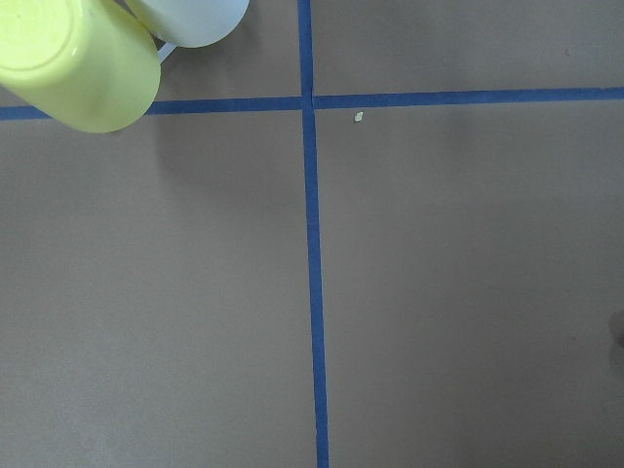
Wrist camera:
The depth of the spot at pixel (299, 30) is 13.5 inches.
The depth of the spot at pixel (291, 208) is 14.0 inches.
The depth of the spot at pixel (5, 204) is 13.6 inches.
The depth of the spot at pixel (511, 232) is 14.4 inches.
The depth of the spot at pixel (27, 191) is 13.6 inches.
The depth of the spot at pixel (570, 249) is 14.5 inches.
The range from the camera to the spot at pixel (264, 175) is 13.9 inches.
